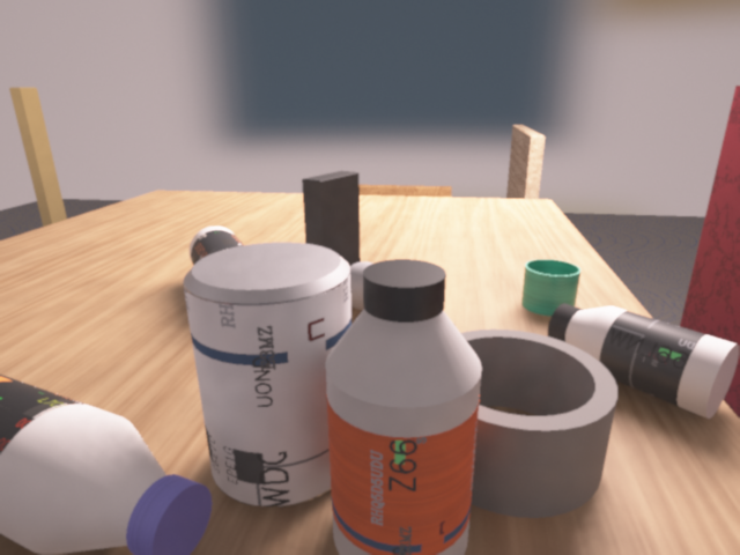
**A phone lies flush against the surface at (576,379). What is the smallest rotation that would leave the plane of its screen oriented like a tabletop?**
90°

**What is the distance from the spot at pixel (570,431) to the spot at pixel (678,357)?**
12.0 centimetres

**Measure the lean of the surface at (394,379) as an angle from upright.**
35°

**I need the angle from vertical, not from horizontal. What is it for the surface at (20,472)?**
46°

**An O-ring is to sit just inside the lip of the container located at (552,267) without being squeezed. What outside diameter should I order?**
4.3 centimetres

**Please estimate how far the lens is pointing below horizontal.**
20°

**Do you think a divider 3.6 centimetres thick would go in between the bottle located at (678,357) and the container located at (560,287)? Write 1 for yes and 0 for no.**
1

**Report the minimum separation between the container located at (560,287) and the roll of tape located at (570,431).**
13.8 centimetres

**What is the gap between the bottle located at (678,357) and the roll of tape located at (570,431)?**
4.6 centimetres

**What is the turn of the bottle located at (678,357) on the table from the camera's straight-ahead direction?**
40°

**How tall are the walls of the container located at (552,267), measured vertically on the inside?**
3.3 centimetres

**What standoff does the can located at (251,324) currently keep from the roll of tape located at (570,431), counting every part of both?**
3.5 centimetres

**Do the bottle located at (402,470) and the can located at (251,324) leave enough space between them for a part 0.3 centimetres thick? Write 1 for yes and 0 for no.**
1

